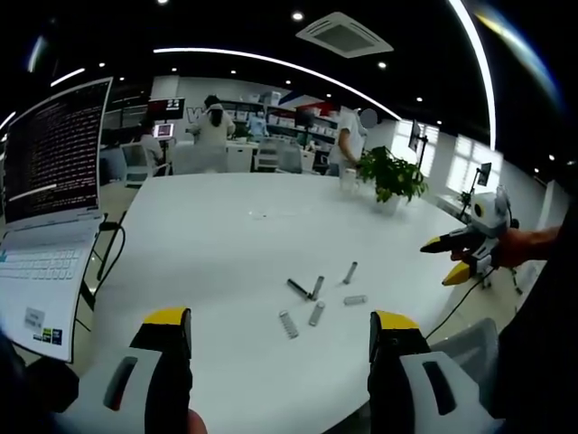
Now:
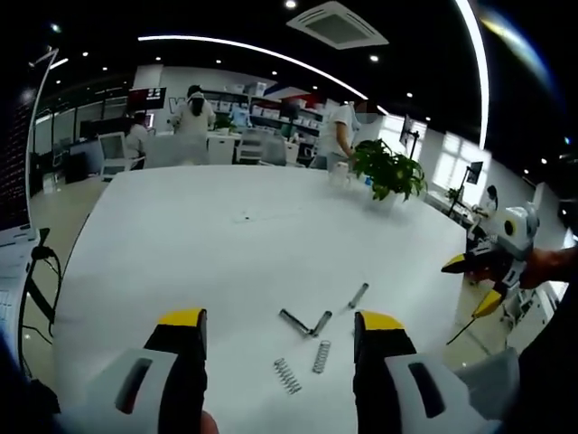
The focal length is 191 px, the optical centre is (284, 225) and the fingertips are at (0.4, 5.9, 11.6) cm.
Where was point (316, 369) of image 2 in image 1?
[311, 322]
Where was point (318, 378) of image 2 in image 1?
[312, 329]
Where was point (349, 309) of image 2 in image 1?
[344, 285]
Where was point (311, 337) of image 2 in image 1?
[310, 300]
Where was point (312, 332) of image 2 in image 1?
[310, 295]
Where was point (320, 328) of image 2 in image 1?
[316, 292]
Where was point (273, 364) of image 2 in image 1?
[278, 316]
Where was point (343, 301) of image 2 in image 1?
[339, 277]
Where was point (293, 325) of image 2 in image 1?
[297, 291]
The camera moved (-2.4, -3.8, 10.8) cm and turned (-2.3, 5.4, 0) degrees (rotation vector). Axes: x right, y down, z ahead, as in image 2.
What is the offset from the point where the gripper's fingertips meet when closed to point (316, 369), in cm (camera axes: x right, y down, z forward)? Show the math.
In image 1: (311, 322)
Lens distortion: too large to triangulate
Estimated depth ≈ 20.5 cm
Right of the camera ≈ 4.5 cm
Down from the camera ≈ 19.6 cm
Offset = (right, down, depth) − fingertips = (4.5, 19.6, 20.5) − (0.4, 5.9, 11.6) = (4.1, 13.7, 8.9) cm
Between the fingers? no
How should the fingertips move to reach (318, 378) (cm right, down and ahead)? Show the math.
In image 1: (312, 329)
Lens distortion: too large to triangulate
Estimated depth ≈ 19.5 cm
Right of the camera ≈ 4.7 cm
Down from the camera ≈ 20.7 cm
Offset = (right, down, depth) − fingertips = (4.7, 20.7, 19.5) − (0.4, 5.9, 11.6) = (4.3, 14.8, 7.9) cm
Between the fingers? no
